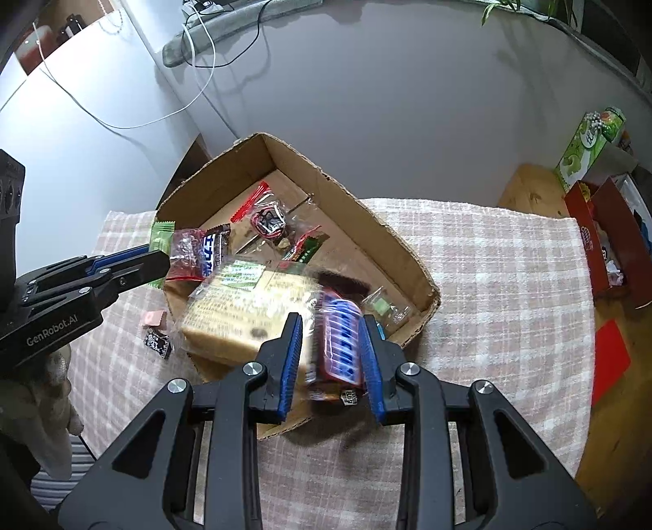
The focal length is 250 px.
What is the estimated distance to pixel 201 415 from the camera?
0.063 meters

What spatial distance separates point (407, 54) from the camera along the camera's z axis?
36.7 cm

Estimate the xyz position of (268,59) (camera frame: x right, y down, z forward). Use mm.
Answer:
(-132, -446, 423)

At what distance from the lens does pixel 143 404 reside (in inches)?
8.05

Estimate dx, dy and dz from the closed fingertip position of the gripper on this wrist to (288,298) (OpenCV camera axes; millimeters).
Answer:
(-25, -12, 24)

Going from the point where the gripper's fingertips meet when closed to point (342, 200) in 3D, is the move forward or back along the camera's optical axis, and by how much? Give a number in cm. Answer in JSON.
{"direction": "forward", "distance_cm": 7.8}

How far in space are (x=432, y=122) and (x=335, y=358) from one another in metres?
0.612

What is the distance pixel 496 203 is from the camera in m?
0.716

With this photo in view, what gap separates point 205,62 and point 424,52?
498mm

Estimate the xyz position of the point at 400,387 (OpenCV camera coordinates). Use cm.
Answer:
(2.4, 4.2, 7.2)

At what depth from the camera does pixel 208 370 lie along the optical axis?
15.9cm

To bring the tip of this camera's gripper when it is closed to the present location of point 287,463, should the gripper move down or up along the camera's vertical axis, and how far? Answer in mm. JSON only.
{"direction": "down", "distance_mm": 146}

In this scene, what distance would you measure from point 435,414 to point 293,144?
2.379 ft

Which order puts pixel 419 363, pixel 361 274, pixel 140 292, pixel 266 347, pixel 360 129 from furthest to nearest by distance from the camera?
pixel 360 129 → pixel 140 292 → pixel 361 274 → pixel 419 363 → pixel 266 347

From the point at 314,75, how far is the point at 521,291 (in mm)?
562

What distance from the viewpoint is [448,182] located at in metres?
0.686

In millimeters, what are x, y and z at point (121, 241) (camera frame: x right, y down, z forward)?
(-353, -28, 325)

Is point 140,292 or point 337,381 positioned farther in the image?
point 140,292

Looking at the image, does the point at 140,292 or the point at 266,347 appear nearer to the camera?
the point at 266,347

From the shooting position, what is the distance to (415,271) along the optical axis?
0.554 ft

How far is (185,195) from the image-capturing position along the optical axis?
25.1 centimetres

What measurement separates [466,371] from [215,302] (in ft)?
0.683

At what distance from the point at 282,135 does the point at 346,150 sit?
186 millimetres

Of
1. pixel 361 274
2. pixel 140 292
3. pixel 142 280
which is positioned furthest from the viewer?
pixel 140 292

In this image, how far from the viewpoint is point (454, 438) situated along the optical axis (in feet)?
0.501

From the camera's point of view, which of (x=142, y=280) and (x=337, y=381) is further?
(x=142, y=280)

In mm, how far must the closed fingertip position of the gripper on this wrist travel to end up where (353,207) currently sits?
104
